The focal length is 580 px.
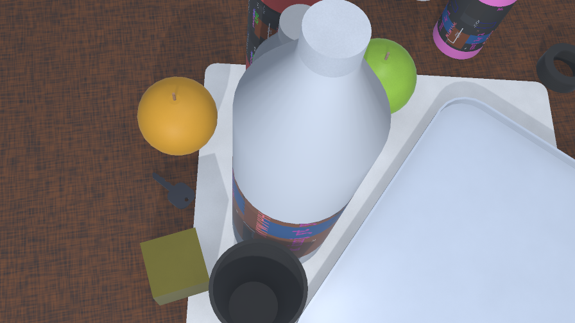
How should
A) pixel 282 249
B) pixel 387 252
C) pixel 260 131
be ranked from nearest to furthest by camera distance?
pixel 260 131
pixel 282 249
pixel 387 252

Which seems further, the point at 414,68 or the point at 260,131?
the point at 414,68

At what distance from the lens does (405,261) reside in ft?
1.730

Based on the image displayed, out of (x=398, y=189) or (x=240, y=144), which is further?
(x=398, y=189)

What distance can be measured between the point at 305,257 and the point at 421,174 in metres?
0.149

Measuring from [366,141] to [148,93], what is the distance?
270 mm

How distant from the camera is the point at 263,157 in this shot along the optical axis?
29.9 cm

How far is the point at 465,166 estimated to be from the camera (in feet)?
1.861

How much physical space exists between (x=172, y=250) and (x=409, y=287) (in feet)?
0.700

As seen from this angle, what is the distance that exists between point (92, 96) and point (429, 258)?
1.174ft

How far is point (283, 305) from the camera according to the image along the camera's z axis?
473 mm

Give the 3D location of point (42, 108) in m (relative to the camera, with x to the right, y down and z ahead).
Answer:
(-0.236, -0.051, 0.554)

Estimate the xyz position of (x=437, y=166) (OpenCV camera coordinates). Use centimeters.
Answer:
(14.7, 0.5, 56.5)

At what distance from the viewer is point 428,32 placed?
2.057 feet

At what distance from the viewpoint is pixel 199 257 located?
0.468 meters

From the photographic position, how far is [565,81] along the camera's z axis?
23.50 inches

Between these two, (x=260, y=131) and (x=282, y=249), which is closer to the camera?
(x=260, y=131)

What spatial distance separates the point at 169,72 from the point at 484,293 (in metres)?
0.369

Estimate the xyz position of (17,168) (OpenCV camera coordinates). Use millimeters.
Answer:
(-249, 7, 531)

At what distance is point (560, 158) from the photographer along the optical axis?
22.76 inches

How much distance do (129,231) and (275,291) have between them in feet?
0.467

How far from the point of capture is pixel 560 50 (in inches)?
24.05

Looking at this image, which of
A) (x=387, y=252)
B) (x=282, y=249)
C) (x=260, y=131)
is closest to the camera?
(x=260, y=131)
